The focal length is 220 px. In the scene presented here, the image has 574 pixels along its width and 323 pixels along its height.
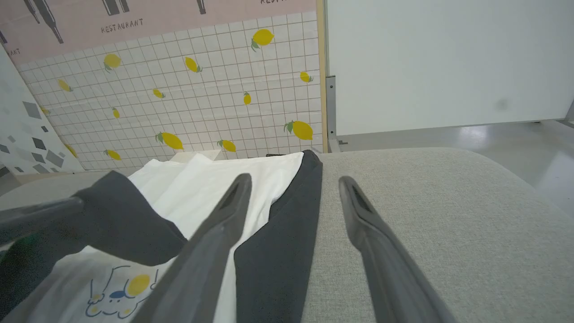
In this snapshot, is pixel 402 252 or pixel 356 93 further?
pixel 356 93

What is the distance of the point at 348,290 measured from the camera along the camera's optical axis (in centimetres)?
20.6

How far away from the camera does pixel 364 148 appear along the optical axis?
115.8 cm

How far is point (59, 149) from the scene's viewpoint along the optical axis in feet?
3.585

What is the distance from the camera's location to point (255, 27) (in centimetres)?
75.1

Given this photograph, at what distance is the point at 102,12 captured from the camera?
0.751m

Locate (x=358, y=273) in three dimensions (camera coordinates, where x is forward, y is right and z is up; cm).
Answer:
(21.7, 7.1, -11.2)

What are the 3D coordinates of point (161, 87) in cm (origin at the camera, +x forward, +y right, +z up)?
(88.3, -50.4, 29.5)

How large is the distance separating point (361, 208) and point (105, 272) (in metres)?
0.310

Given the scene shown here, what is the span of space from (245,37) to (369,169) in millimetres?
660

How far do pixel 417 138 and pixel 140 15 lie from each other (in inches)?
50.94

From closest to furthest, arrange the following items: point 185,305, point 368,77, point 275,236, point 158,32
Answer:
point 185,305, point 275,236, point 158,32, point 368,77

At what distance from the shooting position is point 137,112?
3.120ft

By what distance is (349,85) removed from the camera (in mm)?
996

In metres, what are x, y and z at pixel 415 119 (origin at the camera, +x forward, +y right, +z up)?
(1.055, 0.616, 0.199)

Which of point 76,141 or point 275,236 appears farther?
point 76,141

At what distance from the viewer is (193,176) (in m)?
0.415

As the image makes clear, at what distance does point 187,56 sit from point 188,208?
70.7cm

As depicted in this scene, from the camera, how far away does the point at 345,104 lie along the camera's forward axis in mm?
1043

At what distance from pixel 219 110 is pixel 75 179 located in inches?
21.27

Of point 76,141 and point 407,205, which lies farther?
point 76,141

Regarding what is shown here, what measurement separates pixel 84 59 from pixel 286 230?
1102 millimetres

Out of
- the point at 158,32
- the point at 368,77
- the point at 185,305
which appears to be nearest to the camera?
the point at 185,305
